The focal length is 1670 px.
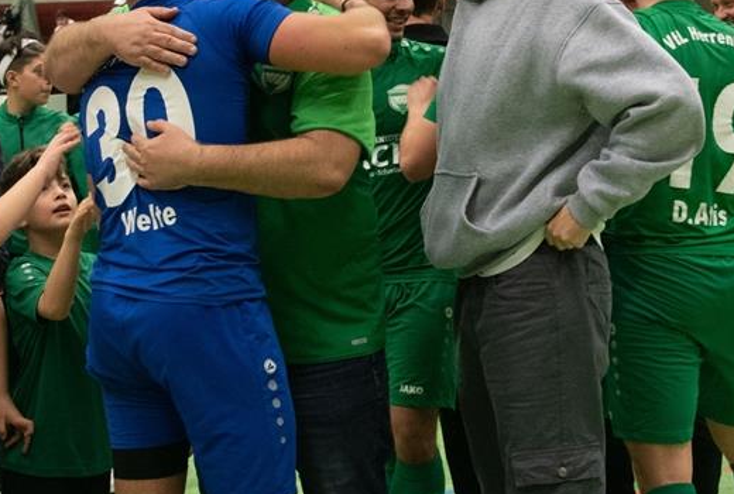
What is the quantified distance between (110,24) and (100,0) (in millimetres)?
24128

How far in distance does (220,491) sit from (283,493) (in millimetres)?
138

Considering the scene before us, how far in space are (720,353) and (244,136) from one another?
159 centimetres

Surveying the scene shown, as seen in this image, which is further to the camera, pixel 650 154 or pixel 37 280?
pixel 37 280

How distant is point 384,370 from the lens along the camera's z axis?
13.2 ft

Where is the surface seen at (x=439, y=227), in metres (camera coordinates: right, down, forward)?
(0.17, -0.04, 3.96)

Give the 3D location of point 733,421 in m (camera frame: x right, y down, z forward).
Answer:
(1.01, 0.48, 4.75)

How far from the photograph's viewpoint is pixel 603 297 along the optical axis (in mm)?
3989

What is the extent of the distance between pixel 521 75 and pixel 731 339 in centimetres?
115

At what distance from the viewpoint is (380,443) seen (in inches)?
154

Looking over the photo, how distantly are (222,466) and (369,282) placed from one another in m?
0.60

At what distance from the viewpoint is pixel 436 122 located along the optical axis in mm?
4253

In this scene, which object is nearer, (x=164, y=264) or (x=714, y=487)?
(x=164, y=264)

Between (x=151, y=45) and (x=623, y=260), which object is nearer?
(x=151, y=45)

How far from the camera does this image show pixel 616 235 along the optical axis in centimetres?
459

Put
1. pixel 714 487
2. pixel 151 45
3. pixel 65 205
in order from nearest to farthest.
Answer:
pixel 151 45 → pixel 65 205 → pixel 714 487

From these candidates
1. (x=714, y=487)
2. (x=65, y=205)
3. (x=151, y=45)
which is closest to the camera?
(x=151, y=45)

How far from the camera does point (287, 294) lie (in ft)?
12.5

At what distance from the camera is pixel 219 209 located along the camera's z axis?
12.0 feet

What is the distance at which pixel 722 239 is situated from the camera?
460 cm

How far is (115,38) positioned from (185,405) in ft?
2.67

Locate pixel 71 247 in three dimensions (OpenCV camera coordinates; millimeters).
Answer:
(-737, 1, 4125)

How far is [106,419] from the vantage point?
13.9ft
